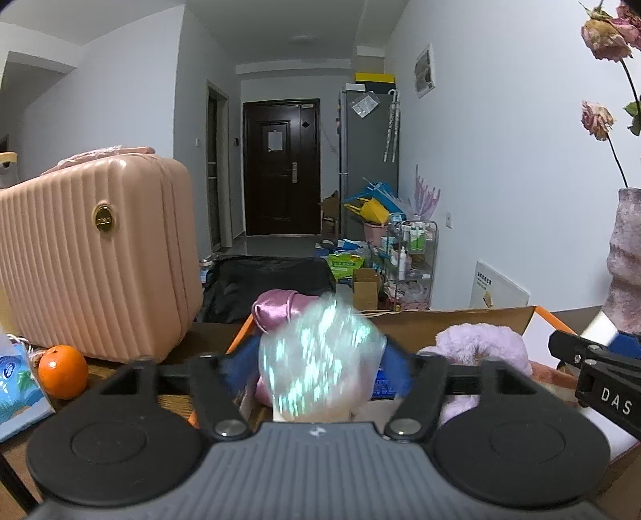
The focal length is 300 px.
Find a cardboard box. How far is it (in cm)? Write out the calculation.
Position in the image: (365, 279)
Edges: (353, 289), (379, 289)
Apparent size = 379 - 353 = 26 px
Actual size: about 16.9 cm
Depth = focal length * actual size / apparent size = 300 * 16.9 / 26 = 195.0 cm
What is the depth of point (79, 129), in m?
1.984
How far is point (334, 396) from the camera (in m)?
0.112
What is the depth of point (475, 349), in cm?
15.5
